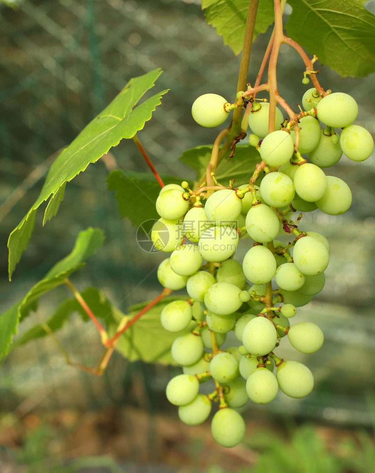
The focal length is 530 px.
**Question:** How far into the scene is the grape cluster, counting from the camera?
**Answer:** 208 millimetres

**Question:** How far back from the lens is the unripe green grape at (337,109)?
**Answer:** 205 millimetres

**Question:** which of pixel (226,25) and the serrated grape leaf at (89,151) does the camera see from farther away
**Answer:** Pixel (226,25)

**Question:** pixel (243,178) or the green grape at (218,243) nearer to camera
**Answer:** The green grape at (218,243)

**Question:** Along the viewing direction, how far away is pixel (183,202)?
**Answer:** 224 millimetres

**Question:** need distance the unripe green grape at (337,109) to the serrated grape leaf at (89,151)
**Answer:** 105 millimetres

**Question:** What's the camera depth reading for pixel (188,395)?
**Answer:** 254 millimetres

